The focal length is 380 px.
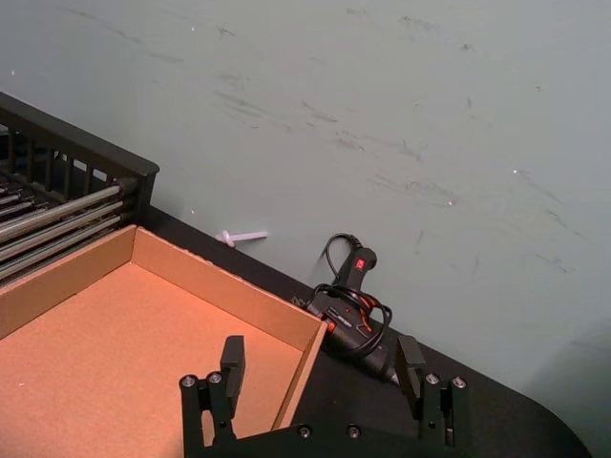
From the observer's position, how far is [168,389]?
0.864ft

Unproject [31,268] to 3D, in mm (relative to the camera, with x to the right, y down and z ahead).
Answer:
(-198, 24, 266)

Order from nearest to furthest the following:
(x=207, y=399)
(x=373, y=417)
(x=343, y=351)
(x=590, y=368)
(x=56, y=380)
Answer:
1. (x=207, y=399)
2. (x=56, y=380)
3. (x=373, y=417)
4. (x=343, y=351)
5. (x=590, y=368)

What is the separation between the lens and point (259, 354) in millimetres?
322

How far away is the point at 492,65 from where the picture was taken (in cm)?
31.6

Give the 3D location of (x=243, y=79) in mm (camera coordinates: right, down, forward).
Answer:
(-66, -160, 386)

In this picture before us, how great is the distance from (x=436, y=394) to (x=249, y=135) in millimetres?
328

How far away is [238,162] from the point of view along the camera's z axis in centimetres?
42.1

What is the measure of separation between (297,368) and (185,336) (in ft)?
0.321

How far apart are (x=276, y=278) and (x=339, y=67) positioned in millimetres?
231

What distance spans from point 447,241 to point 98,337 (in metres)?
0.321

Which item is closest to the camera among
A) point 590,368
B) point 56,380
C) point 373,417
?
point 56,380

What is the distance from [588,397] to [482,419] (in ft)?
0.451

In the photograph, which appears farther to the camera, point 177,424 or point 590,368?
point 590,368

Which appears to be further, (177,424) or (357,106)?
(357,106)

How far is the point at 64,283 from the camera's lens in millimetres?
286

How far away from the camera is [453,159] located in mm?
351

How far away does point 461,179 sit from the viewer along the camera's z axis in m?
0.355

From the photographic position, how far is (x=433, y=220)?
1.234 ft

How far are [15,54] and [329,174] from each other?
42.8cm

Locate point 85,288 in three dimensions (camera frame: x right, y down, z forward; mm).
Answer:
(-187, 46, 314)

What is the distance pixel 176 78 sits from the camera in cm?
41.0

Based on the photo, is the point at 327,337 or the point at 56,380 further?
the point at 327,337
